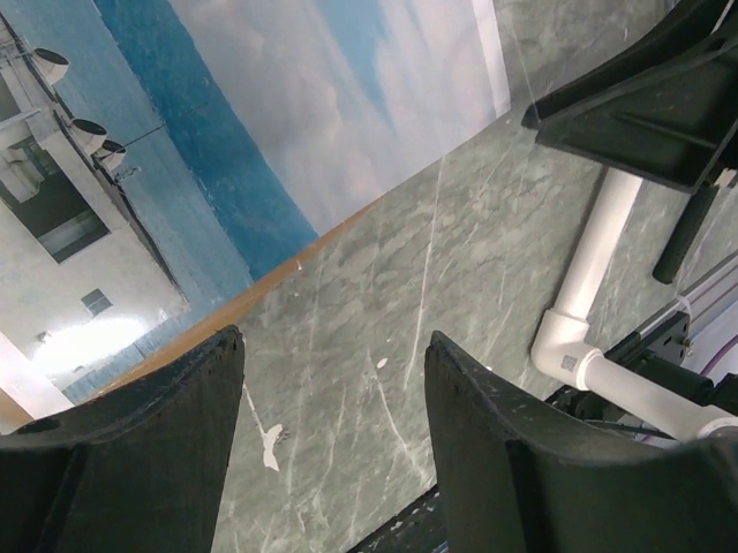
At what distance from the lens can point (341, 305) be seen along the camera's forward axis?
0.928ft

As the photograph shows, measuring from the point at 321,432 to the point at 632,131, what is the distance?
23.6 cm

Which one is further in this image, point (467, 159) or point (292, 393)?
point (467, 159)

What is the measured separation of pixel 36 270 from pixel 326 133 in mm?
138

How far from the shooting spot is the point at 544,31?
313 millimetres

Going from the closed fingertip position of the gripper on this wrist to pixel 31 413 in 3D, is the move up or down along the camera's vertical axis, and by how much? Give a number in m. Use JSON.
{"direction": "down", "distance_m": 0.038}

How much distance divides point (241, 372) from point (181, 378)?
43mm

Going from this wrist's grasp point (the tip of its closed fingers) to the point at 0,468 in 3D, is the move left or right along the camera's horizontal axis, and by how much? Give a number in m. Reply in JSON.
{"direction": "left", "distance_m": 0.025}

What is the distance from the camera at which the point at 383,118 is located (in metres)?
0.258

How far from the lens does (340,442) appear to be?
0.314m

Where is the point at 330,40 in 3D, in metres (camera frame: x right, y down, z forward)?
(-0.018, -0.109, 0.230)

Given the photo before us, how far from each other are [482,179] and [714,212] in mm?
356

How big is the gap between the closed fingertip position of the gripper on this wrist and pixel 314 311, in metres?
0.126

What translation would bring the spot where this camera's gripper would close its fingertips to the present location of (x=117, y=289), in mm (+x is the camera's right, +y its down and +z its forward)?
(-96, -13, 56)

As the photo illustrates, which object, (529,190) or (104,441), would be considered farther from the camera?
(529,190)

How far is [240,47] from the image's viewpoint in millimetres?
207

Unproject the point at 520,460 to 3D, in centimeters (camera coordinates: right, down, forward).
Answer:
(1.9, 2.3, 6.3)

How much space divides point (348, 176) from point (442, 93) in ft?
0.238

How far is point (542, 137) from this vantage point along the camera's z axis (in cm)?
25.3

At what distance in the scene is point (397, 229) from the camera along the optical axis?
29.0 cm

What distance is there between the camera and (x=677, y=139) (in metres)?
0.245

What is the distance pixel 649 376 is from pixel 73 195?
1.636 feet

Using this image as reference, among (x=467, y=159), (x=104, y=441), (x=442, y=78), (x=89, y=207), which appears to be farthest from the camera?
(x=467, y=159)

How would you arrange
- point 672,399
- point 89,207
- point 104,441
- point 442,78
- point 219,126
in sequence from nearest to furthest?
1. point 104,441
2. point 89,207
3. point 219,126
4. point 442,78
5. point 672,399

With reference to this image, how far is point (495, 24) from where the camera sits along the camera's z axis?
28.3cm

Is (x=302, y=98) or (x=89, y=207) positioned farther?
(x=302, y=98)

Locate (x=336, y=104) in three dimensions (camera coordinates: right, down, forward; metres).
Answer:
(-0.016, -0.083, 0.240)
